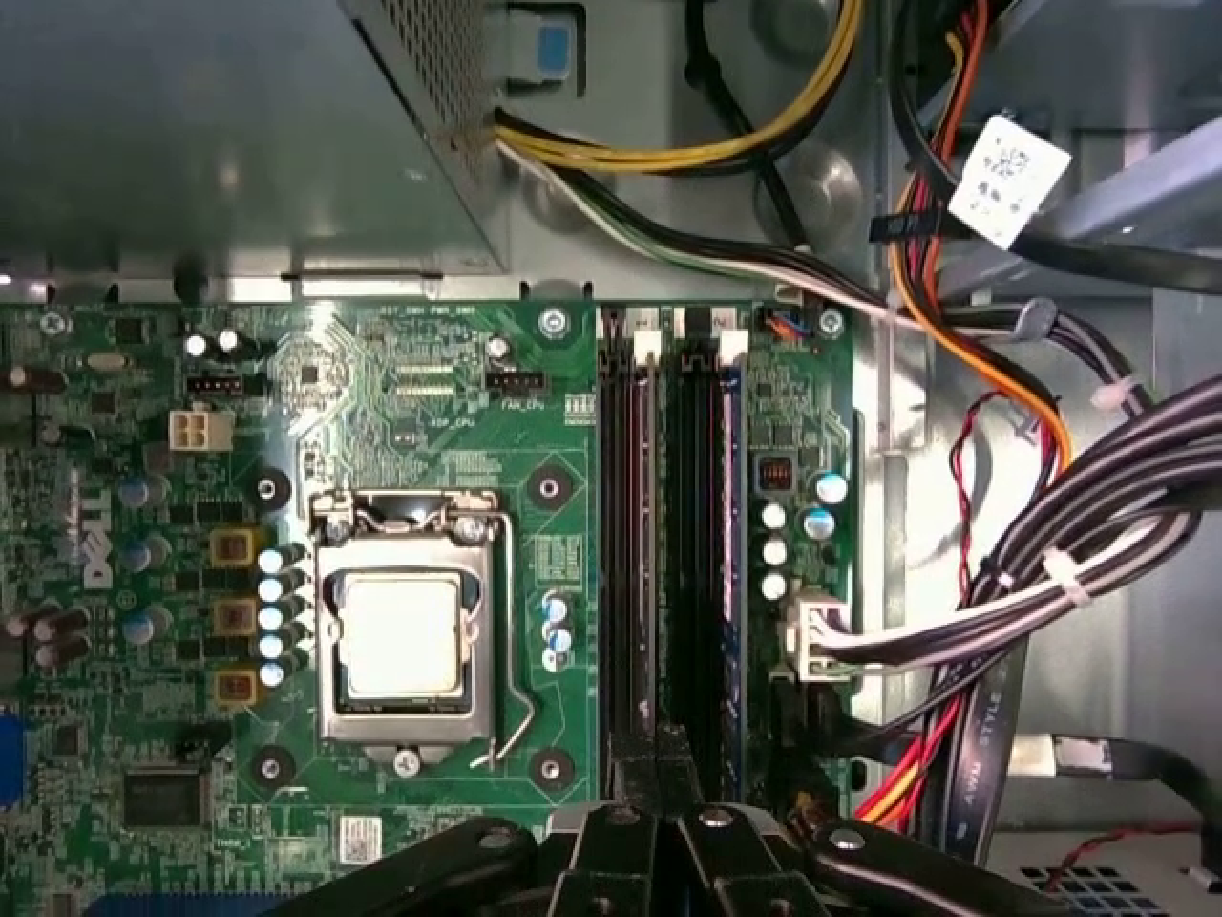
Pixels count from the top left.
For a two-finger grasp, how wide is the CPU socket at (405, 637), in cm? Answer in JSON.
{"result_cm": 4.5}
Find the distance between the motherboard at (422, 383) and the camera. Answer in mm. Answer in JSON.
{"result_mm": 200}
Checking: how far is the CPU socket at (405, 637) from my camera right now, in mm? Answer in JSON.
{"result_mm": 194}
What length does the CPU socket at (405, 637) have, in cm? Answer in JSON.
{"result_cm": 6.6}
